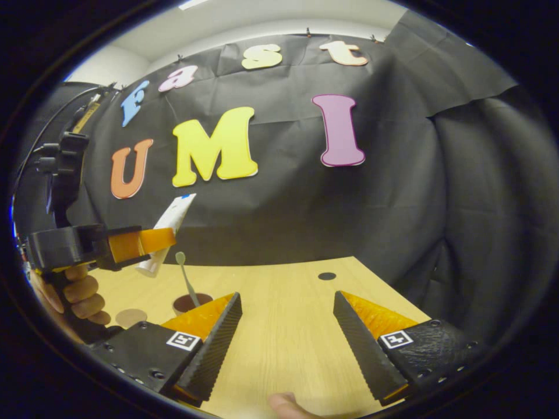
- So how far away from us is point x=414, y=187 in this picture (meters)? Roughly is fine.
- Somewhere near 0.54 m.
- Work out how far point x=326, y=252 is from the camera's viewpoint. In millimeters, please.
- Somewhere near 646 mm.
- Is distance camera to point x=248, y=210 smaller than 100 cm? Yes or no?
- Yes.
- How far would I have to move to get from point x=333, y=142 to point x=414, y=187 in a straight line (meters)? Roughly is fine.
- Close to 0.35 m.
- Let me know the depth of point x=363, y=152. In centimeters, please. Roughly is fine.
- Point x=363, y=152 sits about 56 cm away.
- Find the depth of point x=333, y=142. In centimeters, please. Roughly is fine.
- 56 cm.
